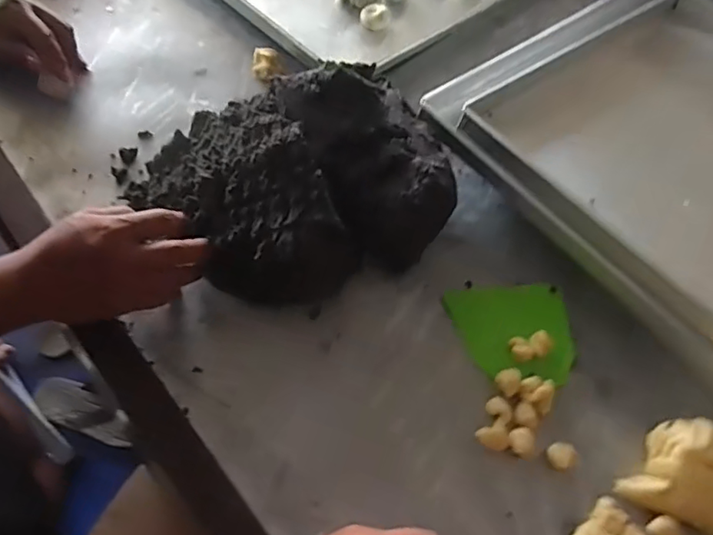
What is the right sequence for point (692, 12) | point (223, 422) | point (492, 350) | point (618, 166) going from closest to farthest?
point (223, 422) → point (492, 350) → point (692, 12) → point (618, 166)

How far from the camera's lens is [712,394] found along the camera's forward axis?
1.834ft

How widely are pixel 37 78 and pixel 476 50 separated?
571mm

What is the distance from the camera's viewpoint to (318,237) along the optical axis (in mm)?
486

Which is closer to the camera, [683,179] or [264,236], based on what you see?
[264,236]

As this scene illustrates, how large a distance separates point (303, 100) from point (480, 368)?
0.987ft

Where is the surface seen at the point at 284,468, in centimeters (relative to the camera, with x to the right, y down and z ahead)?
(-5.8, 16.1, 45.5)

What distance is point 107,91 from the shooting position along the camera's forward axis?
63.3 cm

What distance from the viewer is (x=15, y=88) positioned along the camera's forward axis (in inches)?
23.89

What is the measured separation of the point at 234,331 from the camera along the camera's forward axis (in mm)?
517

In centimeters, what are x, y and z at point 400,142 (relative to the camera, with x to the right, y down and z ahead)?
(4.1, -11.8, 54.4)

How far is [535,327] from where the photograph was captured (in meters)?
0.56

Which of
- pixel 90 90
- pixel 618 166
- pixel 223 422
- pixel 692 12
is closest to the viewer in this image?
pixel 223 422

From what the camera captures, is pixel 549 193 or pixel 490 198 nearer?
pixel 549 193

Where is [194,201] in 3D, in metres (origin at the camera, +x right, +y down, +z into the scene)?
(-0.155, -0.064, 0.539)

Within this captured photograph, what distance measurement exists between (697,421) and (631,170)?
562 mm

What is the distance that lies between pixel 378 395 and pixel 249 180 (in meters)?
0.23

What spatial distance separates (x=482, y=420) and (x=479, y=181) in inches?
10.86

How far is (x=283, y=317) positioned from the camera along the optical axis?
1.746 feet

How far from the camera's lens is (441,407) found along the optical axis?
523 mm

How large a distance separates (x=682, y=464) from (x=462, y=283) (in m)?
0.23

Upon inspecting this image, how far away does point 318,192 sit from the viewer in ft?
1.60

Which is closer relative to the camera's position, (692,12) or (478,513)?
(478,513)
